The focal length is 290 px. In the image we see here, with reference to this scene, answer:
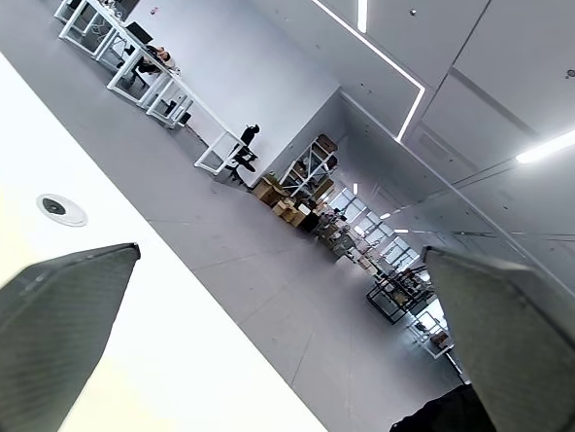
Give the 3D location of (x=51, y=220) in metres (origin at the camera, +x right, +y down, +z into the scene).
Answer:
(-0.282, 0.005, 0.349)

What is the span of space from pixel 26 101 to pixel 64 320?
0.657 metres

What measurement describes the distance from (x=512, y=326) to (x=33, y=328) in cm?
9.1

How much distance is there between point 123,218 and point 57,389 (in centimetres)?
45.6

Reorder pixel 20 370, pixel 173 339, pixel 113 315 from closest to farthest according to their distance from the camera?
1. pixel 20 370
2. pixel 113 315
3. pixel 173 339

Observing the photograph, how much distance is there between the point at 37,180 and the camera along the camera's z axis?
0.385 metres

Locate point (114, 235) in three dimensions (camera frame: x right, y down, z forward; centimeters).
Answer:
(-24.3, 2.8, 41.0)

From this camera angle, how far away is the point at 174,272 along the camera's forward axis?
445 mm

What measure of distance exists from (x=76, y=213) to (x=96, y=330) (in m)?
0.395

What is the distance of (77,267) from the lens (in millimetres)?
65

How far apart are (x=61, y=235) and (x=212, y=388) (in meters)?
0.250

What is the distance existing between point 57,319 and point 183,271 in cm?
42.8

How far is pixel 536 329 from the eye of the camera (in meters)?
0.052

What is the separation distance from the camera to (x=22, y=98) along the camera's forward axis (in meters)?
0.518

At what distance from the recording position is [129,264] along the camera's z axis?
0.292 ft

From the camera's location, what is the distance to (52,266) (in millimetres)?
61

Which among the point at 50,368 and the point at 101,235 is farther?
the point at 101,235

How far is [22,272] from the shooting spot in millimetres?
59

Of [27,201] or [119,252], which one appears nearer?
[119,252]

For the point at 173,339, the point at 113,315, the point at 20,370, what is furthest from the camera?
the point at 173,339

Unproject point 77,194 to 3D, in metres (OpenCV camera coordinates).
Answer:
(-0.303, -0.031, 0.423)

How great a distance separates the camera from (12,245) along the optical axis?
283 millimetres

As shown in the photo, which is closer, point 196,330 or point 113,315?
point 113,315
